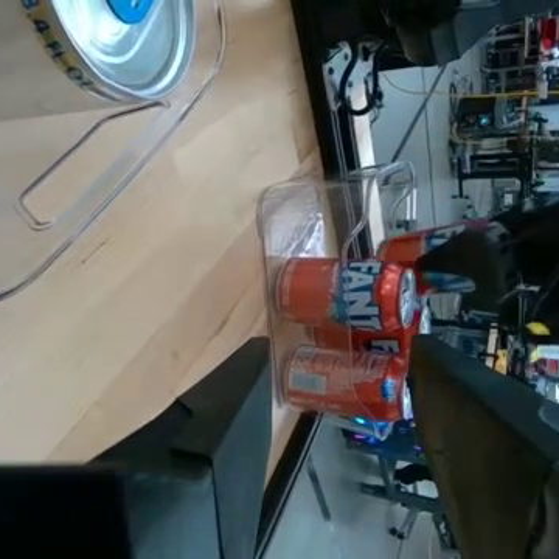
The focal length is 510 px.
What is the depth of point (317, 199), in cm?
58.1
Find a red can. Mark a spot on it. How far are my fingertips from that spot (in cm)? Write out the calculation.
Where the fingertips would meet: pixel (334, 366), depth: about 10.9 cm
Red can: pixel (342, 382), depth: about 47.7 cm
Forward = object depth - fingertip depth = 47.7 - 10.9 = 36.8 cm
Right of the fingertips: about 4.3 cm
Down from the fingertips: about 7.8 cm
Distance = sqrt(forward^2 + right^2 + down^2) = sqrt(36.8^2 + 4.3^2 + 7.8^2) = 37.9 cm
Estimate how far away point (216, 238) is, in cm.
40.9
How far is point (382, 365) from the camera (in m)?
0.469
